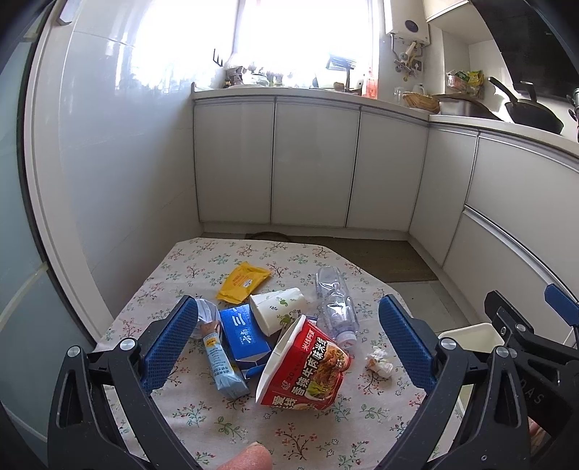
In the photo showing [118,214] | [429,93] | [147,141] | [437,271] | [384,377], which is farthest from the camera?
[429,93]

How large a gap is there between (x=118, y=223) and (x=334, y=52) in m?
1.447

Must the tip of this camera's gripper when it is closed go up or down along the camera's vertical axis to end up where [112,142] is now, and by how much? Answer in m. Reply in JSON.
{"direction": "up", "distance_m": 0.287}

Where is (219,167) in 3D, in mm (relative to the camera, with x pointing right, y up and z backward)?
(-343, 339, -1020)

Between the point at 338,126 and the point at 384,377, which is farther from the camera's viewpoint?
the point at 338,126

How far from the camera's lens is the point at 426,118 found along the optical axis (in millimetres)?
872

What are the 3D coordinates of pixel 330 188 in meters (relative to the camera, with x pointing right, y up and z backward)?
(0.201, 0.239, -1.077)

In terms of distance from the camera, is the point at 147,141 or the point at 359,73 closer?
the point at 147,141

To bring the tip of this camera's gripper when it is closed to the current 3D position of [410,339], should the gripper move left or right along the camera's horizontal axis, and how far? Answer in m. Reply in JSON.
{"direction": "right", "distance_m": 0.049}

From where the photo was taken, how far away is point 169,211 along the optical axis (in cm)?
81.3

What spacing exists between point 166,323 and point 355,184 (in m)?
1.101

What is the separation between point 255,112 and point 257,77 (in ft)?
1.608

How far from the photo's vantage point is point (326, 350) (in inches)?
9.51

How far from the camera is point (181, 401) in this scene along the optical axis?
0.226m

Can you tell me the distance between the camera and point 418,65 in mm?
1110

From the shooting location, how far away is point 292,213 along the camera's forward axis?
114.6 centimetres

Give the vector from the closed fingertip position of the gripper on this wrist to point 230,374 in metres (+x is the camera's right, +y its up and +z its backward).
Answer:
(-0.075, -0.142, -0.109)

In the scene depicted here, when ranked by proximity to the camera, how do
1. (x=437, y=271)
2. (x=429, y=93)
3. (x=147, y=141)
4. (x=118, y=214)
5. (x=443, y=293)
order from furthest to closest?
1. (x=429, y=93)
2. (x=437, y=271)
3. (x=443, y=293)
4. (x=147, y=141)
5. (x=118, y=214)

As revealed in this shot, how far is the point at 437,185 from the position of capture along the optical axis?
2.948 ft

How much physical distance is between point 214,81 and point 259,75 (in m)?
0.288

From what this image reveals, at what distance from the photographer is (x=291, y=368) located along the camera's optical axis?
214 mm

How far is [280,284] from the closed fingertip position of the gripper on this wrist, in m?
0.353

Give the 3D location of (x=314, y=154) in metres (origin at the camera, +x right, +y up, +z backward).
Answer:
(0.118, 0.387, -0.997)

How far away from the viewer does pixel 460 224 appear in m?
0.733

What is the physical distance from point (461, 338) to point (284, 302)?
40.5 centimetres

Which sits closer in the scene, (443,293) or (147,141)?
(147,141)

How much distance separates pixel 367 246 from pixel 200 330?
103.8cm
